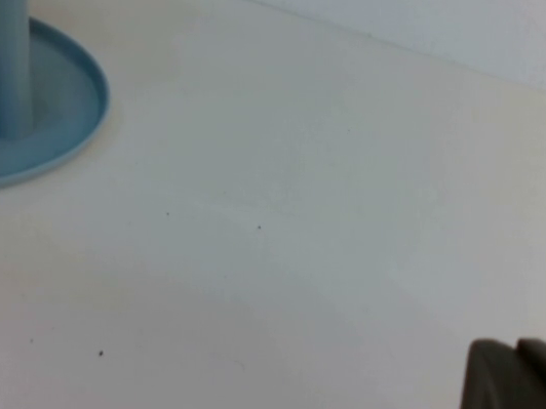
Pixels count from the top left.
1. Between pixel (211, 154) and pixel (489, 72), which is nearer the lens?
Pixel (211, 154).
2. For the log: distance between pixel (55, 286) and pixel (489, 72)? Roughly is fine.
About 45 cm.
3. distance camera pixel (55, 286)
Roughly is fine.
About 28 cm.
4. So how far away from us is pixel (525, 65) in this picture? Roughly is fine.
About 57 cm.
